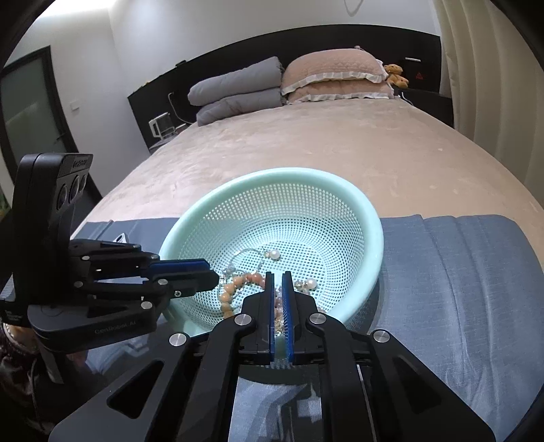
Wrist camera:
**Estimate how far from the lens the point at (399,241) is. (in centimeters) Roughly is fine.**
21

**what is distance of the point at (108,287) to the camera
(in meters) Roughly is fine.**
0.10

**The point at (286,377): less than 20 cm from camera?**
Yes.

